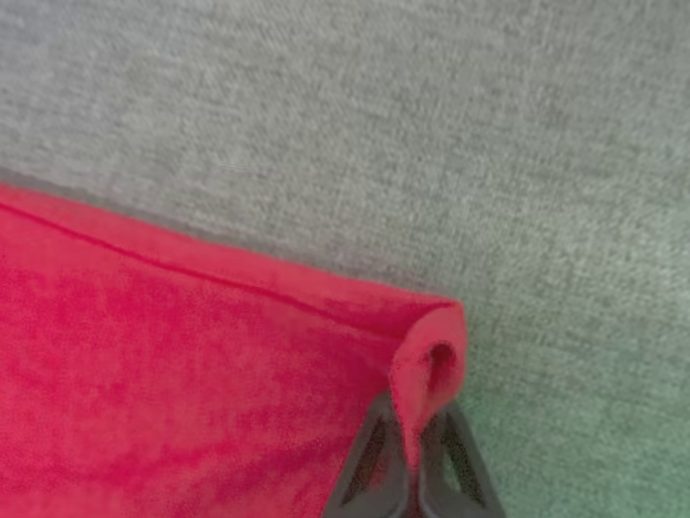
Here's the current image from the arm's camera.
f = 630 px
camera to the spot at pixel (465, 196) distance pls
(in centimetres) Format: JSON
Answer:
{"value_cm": 9.9}
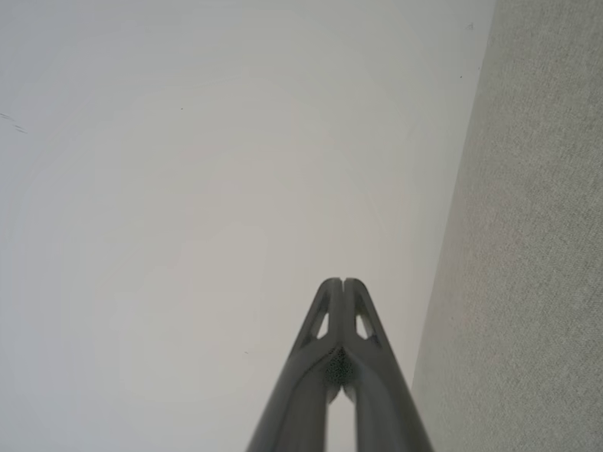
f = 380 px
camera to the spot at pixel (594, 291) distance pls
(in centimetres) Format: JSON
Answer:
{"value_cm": 15.4}
